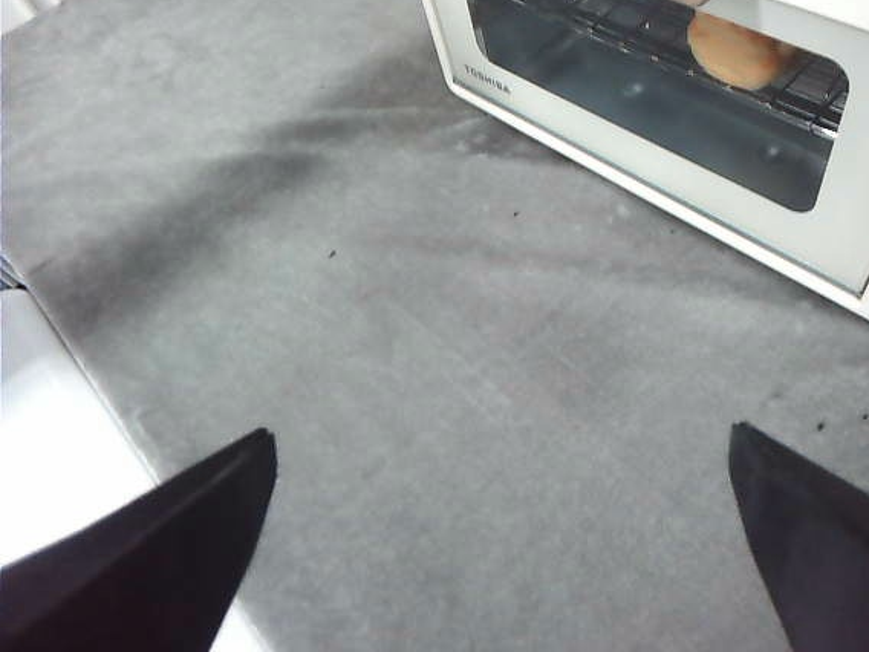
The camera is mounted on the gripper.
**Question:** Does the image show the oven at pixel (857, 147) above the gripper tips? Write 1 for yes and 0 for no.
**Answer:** 1

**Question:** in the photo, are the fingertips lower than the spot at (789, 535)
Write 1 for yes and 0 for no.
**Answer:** 0

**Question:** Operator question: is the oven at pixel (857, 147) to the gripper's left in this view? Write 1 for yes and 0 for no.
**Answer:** 0

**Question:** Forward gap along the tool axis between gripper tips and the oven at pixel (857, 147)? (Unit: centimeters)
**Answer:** 17.3

